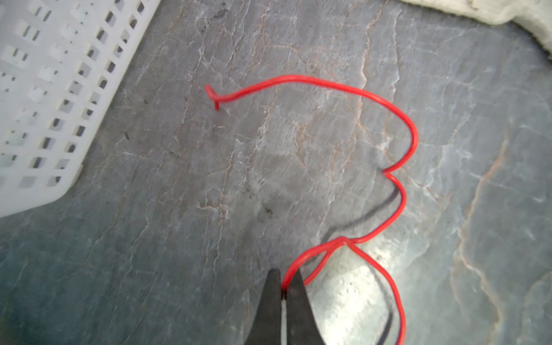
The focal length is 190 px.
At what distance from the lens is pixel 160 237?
0.423 ft

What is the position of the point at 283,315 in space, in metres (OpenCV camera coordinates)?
(0.002, 0.083, 0.118)

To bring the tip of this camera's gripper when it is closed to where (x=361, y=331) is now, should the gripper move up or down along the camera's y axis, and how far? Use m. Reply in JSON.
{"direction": "down", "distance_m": 0.039}

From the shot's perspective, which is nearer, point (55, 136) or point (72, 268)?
point (55, 136)

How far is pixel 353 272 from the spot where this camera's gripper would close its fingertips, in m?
0.054

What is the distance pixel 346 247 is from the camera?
0.398 feet

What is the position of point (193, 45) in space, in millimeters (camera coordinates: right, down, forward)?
(-64, -87, 144)

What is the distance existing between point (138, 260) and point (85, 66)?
11.2 centimetres

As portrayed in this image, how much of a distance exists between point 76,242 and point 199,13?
0.580 ft

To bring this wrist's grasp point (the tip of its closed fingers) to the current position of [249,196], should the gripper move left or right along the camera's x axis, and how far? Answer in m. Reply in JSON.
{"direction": "left", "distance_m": 0.019}

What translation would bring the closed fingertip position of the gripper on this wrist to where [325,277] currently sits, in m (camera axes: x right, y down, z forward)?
(0.029, 0.011, 0.026)

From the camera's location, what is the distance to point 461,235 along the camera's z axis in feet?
0.389

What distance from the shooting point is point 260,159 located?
131mm

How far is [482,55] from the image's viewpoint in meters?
0.131

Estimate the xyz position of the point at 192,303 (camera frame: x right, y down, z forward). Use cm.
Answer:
(-5.6, 7.9, 12.3)

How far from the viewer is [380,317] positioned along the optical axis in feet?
0.379

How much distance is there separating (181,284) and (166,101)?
11.8 centimetres

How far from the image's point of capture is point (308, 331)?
0.059 meters

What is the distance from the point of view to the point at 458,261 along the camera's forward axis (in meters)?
0.117

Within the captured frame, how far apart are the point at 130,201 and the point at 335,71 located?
0.542 feet

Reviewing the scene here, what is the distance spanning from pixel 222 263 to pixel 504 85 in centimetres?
21.5

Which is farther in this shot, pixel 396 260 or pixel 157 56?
pixel 157 56

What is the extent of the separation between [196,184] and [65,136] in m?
0.074

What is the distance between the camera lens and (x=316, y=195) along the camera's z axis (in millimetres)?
126
